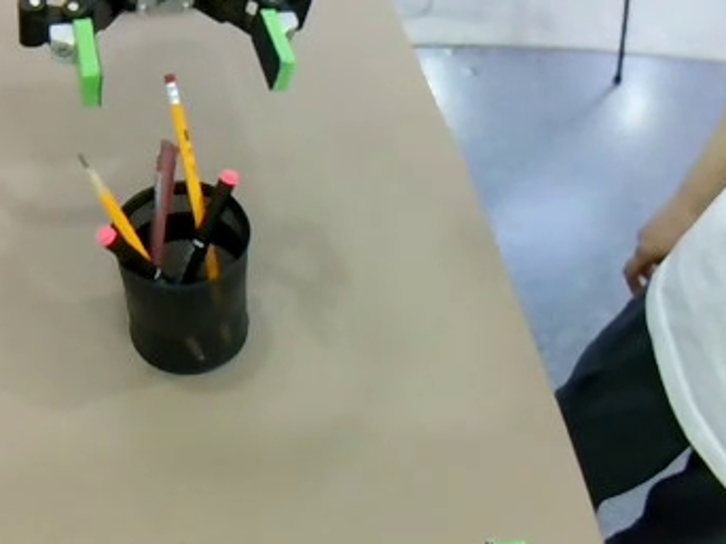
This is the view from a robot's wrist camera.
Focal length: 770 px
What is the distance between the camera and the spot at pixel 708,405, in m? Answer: 0.65
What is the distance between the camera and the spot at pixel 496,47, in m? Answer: 2.46
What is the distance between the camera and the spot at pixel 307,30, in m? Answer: 0.75
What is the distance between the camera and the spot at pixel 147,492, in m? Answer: 0.44
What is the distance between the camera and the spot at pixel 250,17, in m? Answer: 0.38
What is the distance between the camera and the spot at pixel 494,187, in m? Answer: 2.05
